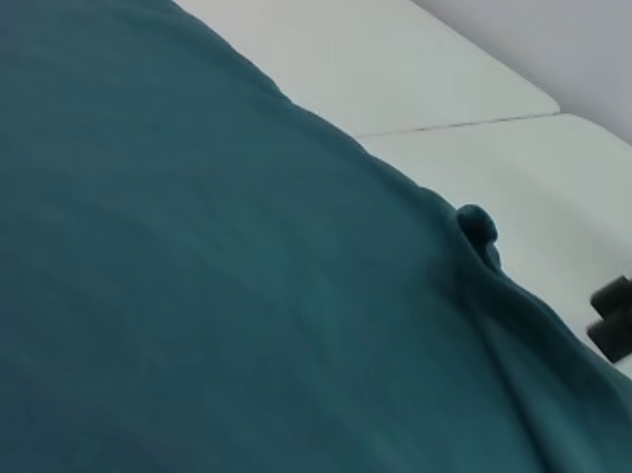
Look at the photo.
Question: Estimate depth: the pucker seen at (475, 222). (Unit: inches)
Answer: roughly 23.3 inches

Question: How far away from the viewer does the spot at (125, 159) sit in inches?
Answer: roughly 21.2 inches

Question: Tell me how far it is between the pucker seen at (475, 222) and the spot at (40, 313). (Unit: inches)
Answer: roughly 10.0 inches

